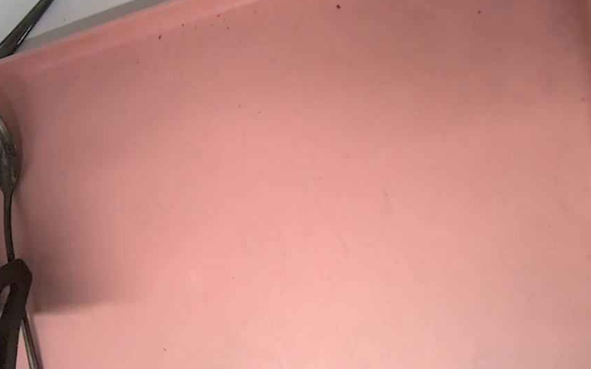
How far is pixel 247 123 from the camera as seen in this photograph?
231 millimetres

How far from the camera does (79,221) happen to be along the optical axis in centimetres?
26.7

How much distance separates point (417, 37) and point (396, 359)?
0.13 meters

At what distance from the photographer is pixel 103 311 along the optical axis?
0.27 m

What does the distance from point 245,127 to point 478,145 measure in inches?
4.14

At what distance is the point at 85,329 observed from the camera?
0.27 metres

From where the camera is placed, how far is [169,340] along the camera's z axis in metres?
0.26

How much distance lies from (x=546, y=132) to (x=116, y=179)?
0.21 m

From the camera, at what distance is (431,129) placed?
208 millimetres

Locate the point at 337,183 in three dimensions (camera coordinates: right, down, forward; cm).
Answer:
(1.8, -0.1, 22.2)

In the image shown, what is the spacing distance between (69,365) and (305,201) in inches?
6.98

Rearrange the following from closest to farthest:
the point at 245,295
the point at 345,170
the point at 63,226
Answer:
the point at 345,170 < the point at 245,295 < the point at 63,226

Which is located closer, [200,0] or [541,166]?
[541,166]

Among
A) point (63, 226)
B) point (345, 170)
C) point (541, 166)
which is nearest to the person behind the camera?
point (541, 166)

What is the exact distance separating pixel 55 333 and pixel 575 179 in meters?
0.28

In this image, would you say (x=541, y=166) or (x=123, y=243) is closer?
(x=541, y=166)

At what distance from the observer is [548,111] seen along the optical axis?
0.640 feet

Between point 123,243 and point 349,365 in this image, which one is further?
point 123,243

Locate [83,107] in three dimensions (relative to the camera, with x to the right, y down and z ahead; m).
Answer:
(-0.124, -0.042, 0.258)

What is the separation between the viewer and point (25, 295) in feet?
0.82

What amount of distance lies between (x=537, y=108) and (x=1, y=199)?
0.987 feet

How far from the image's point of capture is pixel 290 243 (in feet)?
0.76

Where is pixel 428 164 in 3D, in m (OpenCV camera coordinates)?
(0.056, -0.009, 0.210)
